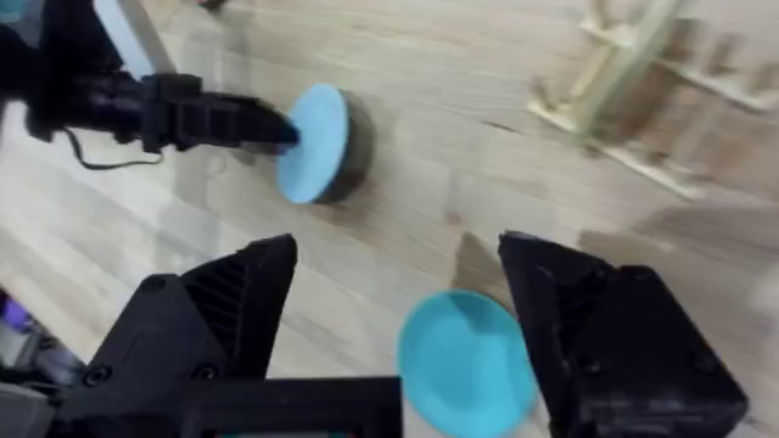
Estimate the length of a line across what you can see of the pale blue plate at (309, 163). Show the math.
Real size ~ 11.1 cm
Edge pixels: (300, 202), (328, 85)
Apparent size = sqrt((328 - 300)**2 + (202 - 85)**2) = 120 px
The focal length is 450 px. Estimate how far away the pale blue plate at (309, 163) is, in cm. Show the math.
Depth = focal length * real size / apparent size = 450 * 11.1 / 120 = 41.6 cm
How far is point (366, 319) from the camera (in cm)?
40.7
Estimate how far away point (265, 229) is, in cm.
46.7
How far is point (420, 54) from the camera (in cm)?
39.9
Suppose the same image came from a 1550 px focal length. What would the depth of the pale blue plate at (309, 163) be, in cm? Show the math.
Depth = focal length * real size / apparent size = 1550 * 11.1 / 120 = 143.4 cm
